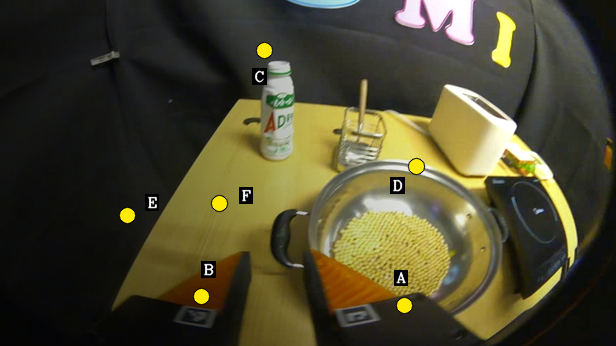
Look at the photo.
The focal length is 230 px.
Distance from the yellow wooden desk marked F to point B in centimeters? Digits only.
24.8
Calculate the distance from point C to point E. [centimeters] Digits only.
73.4
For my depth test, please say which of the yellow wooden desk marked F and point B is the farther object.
yellow wooden desk marked F
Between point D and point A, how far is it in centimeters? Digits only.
29.0
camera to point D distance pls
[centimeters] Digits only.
32.7
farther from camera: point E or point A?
point E
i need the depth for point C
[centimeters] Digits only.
58.2
